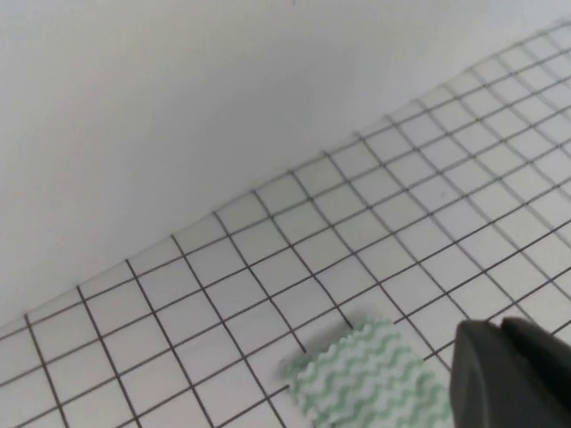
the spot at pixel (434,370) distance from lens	18.1 in
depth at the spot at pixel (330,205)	22.5 in
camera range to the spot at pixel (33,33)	12.0 in
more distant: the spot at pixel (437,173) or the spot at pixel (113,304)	the spot at pixel (437,173)
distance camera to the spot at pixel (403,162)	24.1 in
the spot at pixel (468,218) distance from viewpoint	22.2 in
